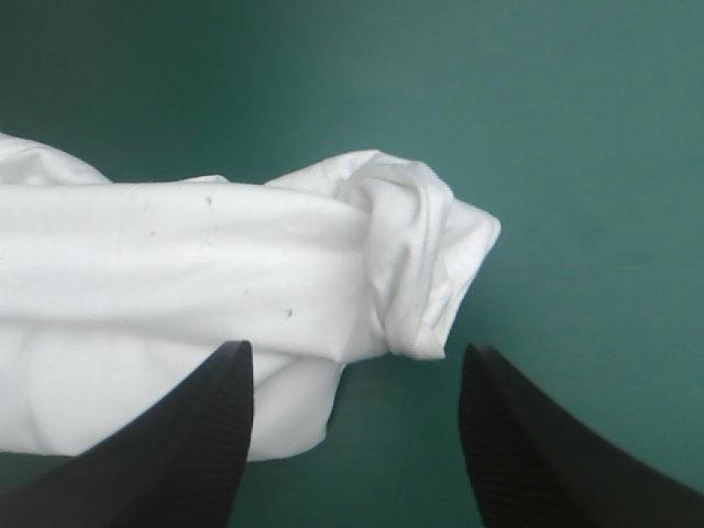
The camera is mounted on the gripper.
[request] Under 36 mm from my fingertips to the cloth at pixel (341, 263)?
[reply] No
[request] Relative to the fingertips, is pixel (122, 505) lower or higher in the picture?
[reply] Lower
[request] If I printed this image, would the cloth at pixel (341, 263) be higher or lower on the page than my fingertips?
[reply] Higher
